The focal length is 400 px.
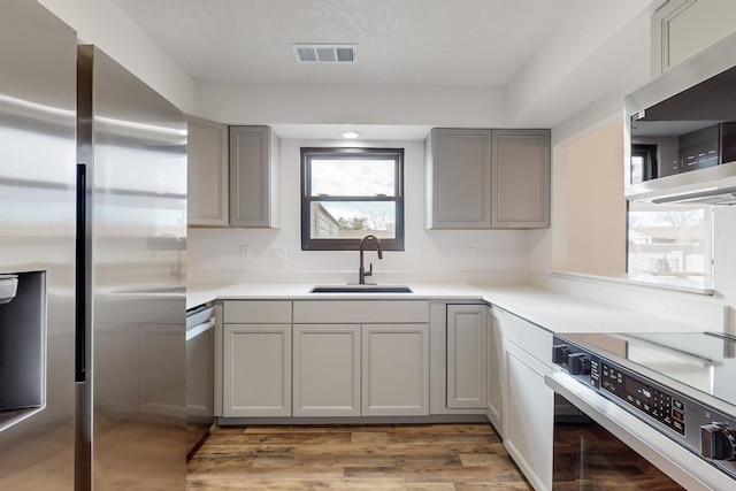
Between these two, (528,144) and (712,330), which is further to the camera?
(528,144)

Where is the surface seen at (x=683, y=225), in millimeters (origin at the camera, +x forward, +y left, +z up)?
(3057, -2442, 151)

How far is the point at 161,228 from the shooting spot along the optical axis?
1.37 m

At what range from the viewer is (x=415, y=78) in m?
2.64

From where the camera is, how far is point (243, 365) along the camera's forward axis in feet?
8.07

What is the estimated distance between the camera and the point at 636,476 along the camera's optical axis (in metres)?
1.06

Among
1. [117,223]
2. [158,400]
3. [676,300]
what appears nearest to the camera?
[117,223]

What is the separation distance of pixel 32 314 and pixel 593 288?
251cm

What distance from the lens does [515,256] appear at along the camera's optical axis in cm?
316

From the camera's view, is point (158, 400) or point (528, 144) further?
point (528, 144)

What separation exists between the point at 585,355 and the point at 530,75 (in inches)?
68.3

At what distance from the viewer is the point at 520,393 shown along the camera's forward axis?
194 centimetres

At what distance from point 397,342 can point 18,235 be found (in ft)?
6.70

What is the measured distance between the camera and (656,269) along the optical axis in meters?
3.07

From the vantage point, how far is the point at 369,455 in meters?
2.20

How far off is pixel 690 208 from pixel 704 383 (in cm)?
261

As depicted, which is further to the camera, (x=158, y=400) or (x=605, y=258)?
(x=605, y=258)

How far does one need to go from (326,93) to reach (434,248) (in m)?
1.42

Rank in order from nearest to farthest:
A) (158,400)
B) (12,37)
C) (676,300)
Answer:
(12,37) < (158,400) < (676,300)

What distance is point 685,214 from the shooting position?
306cm

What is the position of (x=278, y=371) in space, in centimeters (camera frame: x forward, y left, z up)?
(247, 56, -79)

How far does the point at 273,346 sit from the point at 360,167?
1.56m

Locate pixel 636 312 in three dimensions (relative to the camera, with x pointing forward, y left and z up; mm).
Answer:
(1946, -1323, -329)
